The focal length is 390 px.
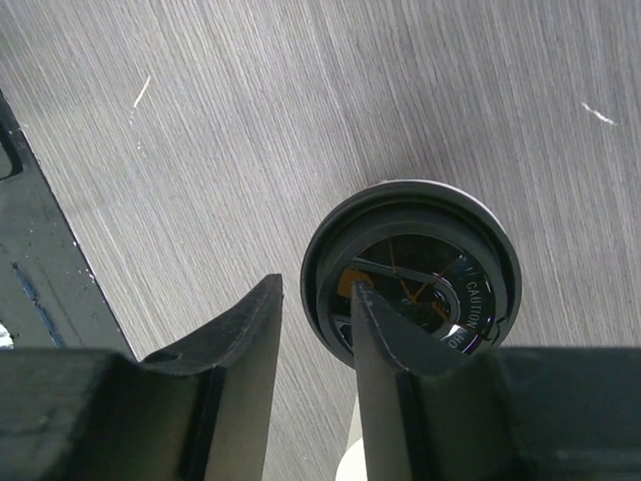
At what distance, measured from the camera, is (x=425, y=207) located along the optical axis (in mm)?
146

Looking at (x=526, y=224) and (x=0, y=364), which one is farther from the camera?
(x=526, y=224)

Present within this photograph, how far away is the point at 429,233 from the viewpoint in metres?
0.139

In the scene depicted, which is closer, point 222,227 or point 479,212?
point 479,212

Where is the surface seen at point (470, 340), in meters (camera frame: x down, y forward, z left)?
(0.038, 0.149, -0.056)

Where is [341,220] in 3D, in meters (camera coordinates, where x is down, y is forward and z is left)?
(-0.007, 0.154, -0.007)

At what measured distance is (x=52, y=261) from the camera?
1.017 ft

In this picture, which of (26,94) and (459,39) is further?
(26,94)

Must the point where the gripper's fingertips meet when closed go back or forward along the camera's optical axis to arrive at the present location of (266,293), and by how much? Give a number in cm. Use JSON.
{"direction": "back", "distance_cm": 2.8}

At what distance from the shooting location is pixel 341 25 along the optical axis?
0.239 meters

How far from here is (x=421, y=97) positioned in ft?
0.803

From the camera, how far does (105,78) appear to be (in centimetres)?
26.5

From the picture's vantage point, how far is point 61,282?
0.315 metres

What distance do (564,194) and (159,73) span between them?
0.277 metres

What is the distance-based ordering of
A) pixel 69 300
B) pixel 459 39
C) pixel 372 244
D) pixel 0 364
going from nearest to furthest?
pixel 0 364 → pixel 372 244 → pixel 459 39 → pixel 69 300

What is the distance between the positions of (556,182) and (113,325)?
347 mm

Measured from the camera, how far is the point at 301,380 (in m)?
0.314

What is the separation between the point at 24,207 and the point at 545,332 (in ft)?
1.315

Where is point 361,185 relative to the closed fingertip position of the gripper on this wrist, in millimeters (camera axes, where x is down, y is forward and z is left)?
(-54, 115, -29)

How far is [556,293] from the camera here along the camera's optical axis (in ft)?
0.884

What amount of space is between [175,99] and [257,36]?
0.228ft

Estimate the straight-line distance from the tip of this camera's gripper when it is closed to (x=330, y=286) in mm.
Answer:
6

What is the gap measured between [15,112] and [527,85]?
348 mm

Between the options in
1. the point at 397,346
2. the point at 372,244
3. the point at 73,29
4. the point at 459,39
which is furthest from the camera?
the point at 73,29

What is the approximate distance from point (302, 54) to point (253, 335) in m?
0.208

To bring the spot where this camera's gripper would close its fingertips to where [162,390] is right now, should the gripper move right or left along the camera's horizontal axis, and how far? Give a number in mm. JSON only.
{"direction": "left", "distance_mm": 16}

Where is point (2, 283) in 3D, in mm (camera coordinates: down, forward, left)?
(35, 320, 263)
